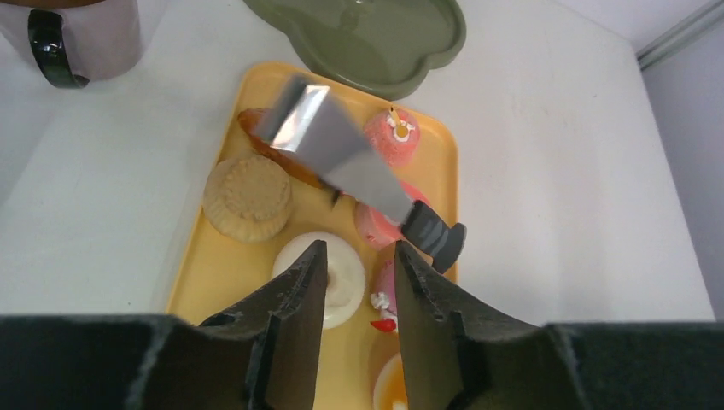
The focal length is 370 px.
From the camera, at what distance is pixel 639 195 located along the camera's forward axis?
19.98 inches

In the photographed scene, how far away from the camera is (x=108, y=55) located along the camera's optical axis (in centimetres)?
26.4

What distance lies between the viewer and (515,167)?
0.430 m

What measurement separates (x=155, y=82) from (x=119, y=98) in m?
0.031

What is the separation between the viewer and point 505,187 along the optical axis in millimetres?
412

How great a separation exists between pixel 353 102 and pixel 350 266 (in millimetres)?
178

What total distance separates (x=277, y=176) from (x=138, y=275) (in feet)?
0.378

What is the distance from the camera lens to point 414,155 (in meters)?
0.376

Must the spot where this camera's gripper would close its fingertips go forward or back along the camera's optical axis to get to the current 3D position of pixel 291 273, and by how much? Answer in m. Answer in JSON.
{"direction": "back", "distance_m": 0.045}

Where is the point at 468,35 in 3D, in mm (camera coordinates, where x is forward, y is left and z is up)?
(492, -139, 228)

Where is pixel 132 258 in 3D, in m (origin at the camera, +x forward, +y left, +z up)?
(0.250, 0.159, -0.036)

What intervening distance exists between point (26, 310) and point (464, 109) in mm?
424

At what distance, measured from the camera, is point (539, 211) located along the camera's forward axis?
41.9 cm

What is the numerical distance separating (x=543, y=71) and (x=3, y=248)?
611 millimetres

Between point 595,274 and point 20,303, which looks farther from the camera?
point 595,274

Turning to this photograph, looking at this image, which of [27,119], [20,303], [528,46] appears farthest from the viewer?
[528,46]

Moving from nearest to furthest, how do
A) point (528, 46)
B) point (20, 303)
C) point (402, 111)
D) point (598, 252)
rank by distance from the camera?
point (20, 303) → point (402, 111) → point (598, 252) → point (528, 46)

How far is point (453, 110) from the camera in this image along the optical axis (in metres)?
0.427

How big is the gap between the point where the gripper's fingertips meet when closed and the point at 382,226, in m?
0.146

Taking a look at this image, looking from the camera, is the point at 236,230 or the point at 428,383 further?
the point at 236,230

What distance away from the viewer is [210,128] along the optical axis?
0.305 metres

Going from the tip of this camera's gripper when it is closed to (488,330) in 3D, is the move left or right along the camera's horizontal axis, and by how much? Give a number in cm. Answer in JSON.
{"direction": "right", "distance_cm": 2.4}

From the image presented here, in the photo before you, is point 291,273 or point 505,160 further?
point 505,160

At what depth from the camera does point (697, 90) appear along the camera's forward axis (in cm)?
60.1

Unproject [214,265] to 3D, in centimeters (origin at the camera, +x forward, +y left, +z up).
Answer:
(26.8, 11.0, -4.4)

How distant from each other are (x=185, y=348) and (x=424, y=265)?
0.088m

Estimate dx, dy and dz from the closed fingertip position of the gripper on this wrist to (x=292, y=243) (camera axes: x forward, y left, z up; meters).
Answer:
(0.117, 0.051, -0.010)
